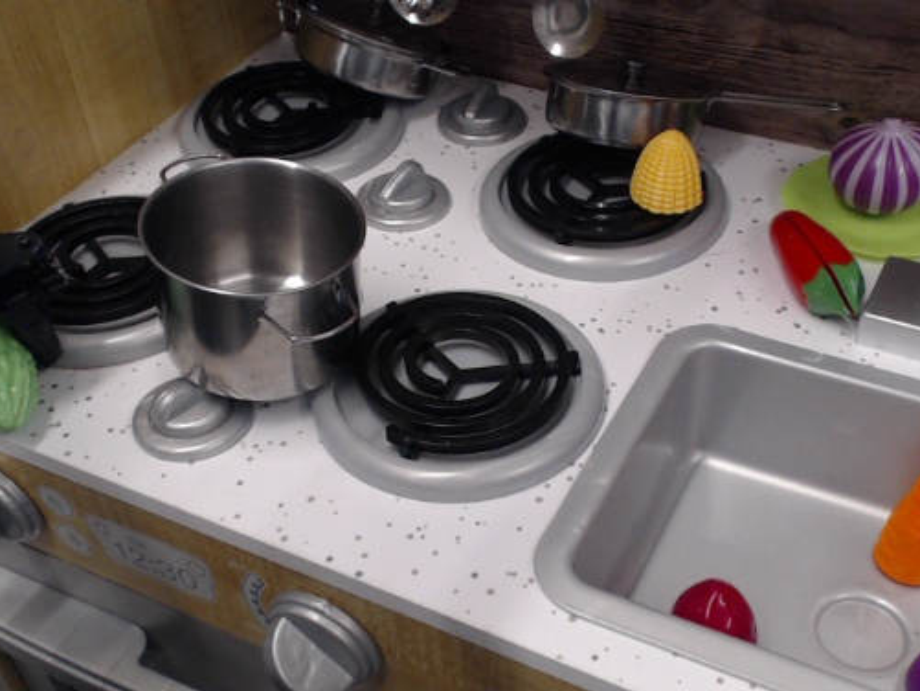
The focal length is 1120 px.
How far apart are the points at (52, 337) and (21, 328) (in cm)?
1.7
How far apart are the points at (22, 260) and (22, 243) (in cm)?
0.9
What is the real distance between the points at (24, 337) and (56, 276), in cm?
3.2
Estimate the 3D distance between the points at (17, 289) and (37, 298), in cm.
1.3
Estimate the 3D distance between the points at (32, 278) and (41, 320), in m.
0.019
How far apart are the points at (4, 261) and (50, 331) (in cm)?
4.2
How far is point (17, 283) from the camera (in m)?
0.480
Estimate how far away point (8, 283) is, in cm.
47.8
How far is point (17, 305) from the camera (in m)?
0.479
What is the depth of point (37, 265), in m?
0.480
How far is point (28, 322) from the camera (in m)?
0.489
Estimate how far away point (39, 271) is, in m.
0.483
